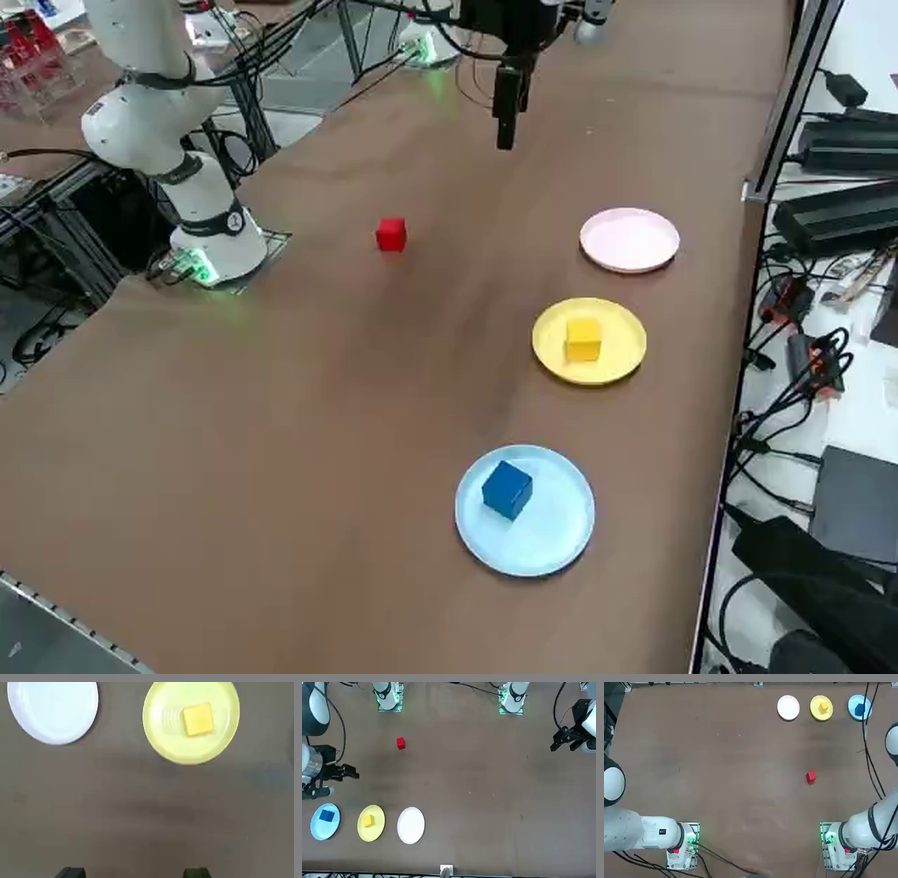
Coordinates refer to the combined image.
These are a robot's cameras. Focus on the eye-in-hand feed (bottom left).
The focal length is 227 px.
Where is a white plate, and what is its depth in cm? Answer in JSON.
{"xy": [53, 698], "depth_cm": 45.5}
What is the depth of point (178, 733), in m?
0.45
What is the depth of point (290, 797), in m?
0.48
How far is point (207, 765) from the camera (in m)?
0.47
